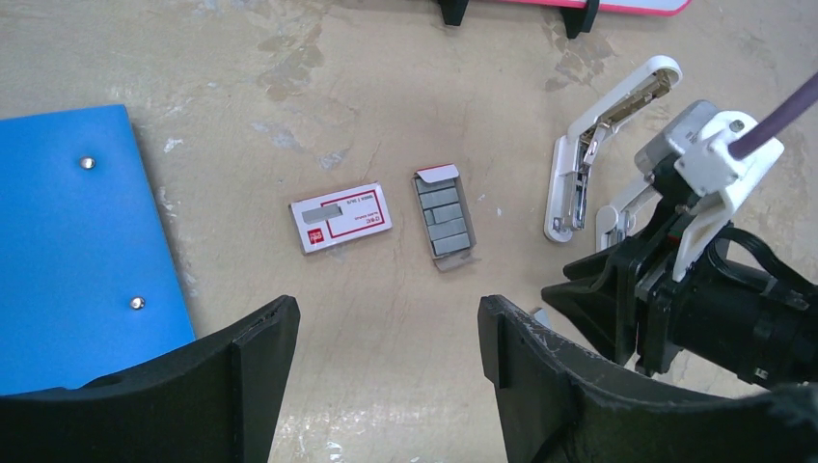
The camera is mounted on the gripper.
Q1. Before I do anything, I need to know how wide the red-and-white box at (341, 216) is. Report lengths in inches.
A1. About 1.4 in across.

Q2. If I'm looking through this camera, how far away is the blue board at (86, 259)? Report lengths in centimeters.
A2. 23.7 cm.

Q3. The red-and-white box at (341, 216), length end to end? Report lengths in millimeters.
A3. It comes to about 67 mm.

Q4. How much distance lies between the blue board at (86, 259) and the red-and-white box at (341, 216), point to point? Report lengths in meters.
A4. Somewhere around 0.154 m.

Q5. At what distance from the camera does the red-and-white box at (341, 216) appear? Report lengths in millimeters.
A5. It's 302 mm away.

